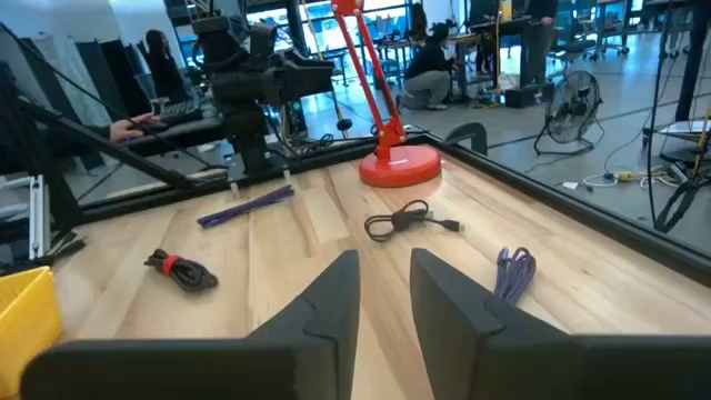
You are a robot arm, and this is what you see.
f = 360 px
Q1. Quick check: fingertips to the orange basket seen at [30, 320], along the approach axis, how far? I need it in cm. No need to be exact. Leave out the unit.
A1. 18

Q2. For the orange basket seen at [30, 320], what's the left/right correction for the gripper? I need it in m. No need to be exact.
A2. left: 0.31

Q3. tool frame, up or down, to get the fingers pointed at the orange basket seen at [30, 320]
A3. down

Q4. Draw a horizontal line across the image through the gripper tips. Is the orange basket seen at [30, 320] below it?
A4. yes

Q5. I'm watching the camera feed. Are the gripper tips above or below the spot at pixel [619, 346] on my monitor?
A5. above

